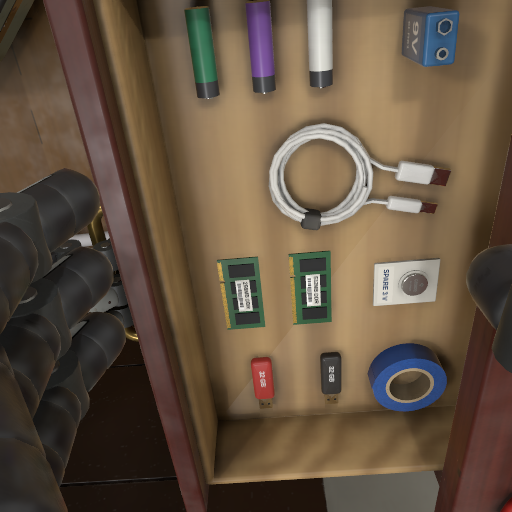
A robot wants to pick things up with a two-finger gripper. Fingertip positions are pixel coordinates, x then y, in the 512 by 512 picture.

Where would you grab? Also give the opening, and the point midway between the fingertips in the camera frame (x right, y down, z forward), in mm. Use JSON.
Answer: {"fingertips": [[308, 379], [353, 376]], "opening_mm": 41, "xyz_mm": [67, 108, 423]}

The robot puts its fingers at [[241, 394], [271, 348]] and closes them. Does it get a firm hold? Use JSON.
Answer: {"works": false, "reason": "blocked"}

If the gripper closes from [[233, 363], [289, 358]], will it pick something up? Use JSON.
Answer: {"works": true}

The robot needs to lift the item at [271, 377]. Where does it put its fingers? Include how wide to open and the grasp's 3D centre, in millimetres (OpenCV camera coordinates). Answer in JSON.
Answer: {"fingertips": [[241, 382], [285, 381]], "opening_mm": 40, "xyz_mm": [7, 113, 425]}

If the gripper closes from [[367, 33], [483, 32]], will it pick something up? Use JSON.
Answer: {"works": true}

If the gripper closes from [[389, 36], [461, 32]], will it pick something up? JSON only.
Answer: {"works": true}

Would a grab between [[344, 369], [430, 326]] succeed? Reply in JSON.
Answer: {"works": false, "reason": "slips"}

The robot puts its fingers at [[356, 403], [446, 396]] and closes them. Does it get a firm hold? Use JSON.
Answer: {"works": false, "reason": "slips"}

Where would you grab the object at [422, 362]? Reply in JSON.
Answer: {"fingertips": [[359, 387], [452, 358]]}

